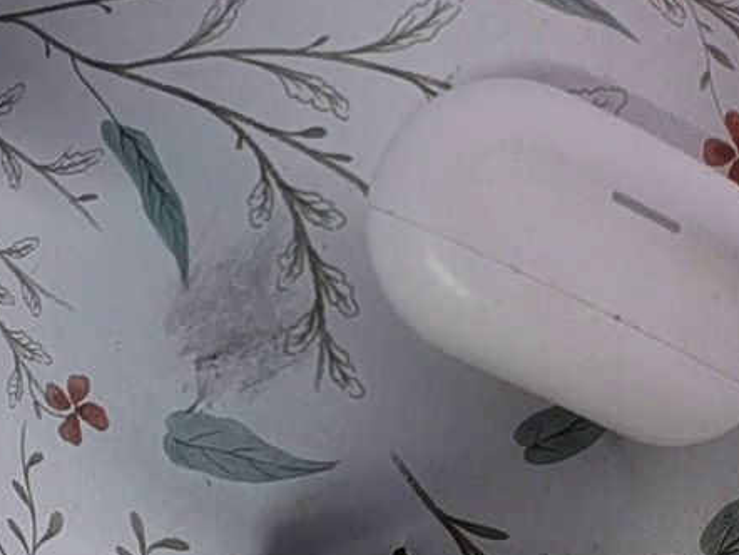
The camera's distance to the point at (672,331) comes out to 64 mm.
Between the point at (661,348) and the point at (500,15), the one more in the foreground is the point at (661,348).
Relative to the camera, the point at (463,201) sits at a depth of 68 mm.
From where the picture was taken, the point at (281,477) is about 96 mm away.
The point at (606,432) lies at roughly 89 mm from the camera.
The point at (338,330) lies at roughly 93 mm from the camera.
